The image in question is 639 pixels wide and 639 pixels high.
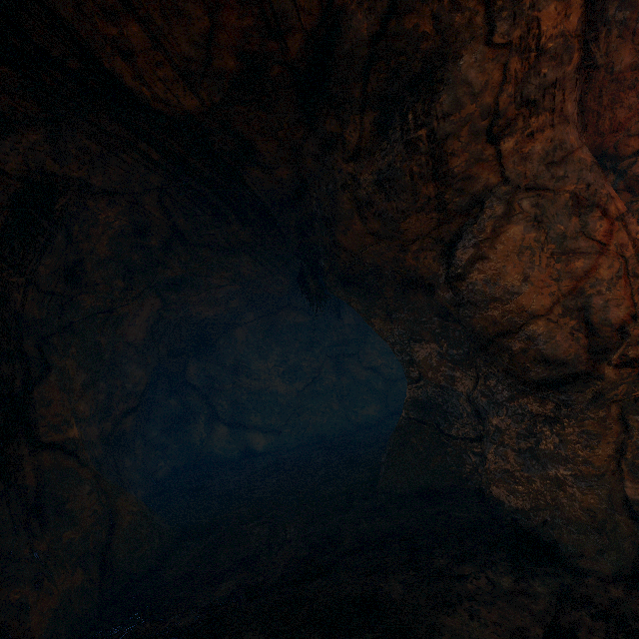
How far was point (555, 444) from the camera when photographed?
2.94m

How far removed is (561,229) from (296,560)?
4.27m

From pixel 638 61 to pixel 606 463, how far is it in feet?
13.0

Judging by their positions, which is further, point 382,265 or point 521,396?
point 382,265

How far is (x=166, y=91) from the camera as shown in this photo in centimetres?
274

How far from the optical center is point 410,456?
4855 millimetres

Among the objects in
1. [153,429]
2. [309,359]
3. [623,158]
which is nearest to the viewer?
[623,158]

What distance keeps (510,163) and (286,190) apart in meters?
3.15

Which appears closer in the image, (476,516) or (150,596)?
(476,516)

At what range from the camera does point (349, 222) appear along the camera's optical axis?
414 cm

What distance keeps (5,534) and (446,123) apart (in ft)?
18.1

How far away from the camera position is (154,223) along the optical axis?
5230mm

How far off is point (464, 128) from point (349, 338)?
894 centimetres

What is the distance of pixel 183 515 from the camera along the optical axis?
18.8 ft

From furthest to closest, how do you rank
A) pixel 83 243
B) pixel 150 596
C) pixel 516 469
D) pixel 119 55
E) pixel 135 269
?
pixel 135 269 → pixel 83 243 → pixel 150 596 → pixel 516 469 → pixel 119 55

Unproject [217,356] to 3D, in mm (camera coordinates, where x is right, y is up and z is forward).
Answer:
(-3113, -1139, 9719)

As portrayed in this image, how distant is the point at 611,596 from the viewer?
213 cm

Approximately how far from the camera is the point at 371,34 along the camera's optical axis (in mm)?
2670

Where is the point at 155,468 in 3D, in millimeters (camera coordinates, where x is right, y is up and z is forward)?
(-4474, -4066, 8703)

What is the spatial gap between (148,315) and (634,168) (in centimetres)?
841

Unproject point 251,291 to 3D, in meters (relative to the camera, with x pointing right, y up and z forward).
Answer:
(-1.91, 0.79, 8.91)

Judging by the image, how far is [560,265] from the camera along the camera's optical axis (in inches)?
115

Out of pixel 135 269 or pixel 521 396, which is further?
pixel 135 269
